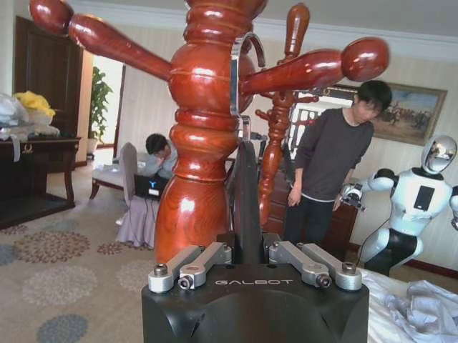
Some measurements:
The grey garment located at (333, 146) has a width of 41.2 centimeters.
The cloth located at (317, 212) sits 206.0 centimeters from the camera.
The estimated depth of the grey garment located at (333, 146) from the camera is 186.7 centimeters.
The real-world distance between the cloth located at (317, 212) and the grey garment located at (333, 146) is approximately 50.8 centimeters.
